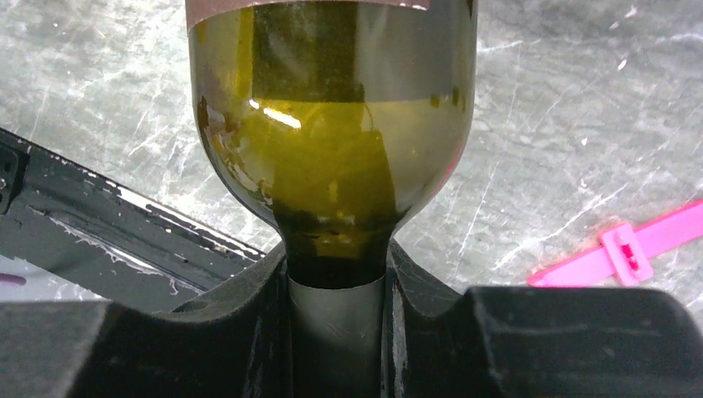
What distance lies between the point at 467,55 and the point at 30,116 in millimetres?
452

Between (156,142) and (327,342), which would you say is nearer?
(327,342)

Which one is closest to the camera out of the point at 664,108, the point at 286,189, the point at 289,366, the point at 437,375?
the point at 437,375

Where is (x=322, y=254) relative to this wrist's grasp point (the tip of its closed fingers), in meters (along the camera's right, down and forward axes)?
(-0.004, -0.003, -0.054)

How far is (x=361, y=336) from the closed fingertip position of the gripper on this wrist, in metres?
0.057

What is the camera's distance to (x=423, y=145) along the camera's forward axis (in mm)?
78

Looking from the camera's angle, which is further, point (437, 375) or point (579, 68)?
point (579, 68)

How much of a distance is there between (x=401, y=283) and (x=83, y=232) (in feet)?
1.312

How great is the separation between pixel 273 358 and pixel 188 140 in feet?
0.986

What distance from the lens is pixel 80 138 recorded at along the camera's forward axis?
355 mm

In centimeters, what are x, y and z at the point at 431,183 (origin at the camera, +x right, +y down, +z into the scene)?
(1.8, -0.3, 8.6)

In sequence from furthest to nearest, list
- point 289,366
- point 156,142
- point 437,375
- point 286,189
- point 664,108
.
point 156,142 → point 664,108 → point 289,366 → point 286,189 → point 437,375

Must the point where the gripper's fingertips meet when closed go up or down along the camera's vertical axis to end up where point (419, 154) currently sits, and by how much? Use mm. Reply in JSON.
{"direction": "up", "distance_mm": 28}

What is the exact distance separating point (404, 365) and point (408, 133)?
0.047 meters

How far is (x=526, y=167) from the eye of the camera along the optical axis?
311 mm

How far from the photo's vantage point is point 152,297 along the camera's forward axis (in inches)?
14.28

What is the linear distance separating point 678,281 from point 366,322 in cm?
35.1

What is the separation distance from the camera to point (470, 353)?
0.129ft

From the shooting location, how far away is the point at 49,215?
36.5cm

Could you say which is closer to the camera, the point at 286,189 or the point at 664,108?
the point at 286,189

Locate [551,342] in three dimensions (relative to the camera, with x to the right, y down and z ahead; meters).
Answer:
(0.017, 0.013, 0.031)

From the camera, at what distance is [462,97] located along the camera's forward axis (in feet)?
0.274

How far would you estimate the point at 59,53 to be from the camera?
346 millimetres

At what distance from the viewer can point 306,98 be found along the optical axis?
0.071 metres

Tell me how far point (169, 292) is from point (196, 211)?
88 millimetres

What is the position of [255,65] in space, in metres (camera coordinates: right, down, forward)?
(-0.021, -0.026, 0.072)

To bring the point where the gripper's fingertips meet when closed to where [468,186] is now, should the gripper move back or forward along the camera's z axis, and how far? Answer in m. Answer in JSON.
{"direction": "forward", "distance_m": 0.169}
